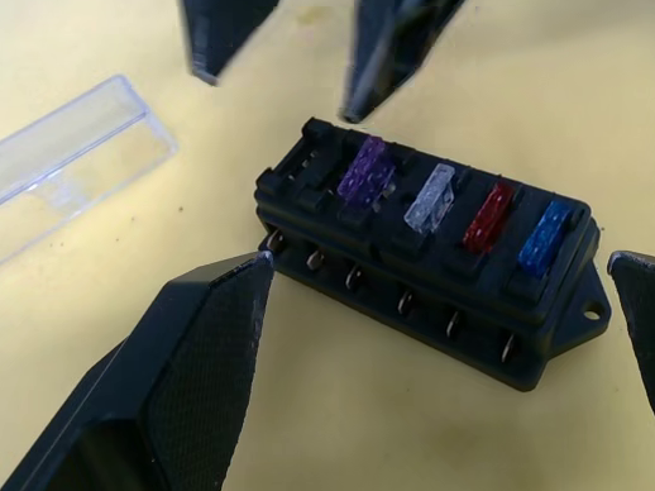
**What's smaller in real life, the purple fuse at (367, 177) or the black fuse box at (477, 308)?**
The purple fuse.

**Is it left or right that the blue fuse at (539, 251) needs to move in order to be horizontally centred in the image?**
Left.

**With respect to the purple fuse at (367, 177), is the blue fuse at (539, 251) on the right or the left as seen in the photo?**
Right.

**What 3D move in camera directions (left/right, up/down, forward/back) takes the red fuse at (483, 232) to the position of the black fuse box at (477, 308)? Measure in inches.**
Left: 0.1 in; down: 0.7 in; back: 0.1 in.

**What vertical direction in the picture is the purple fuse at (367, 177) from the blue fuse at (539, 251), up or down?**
Up.

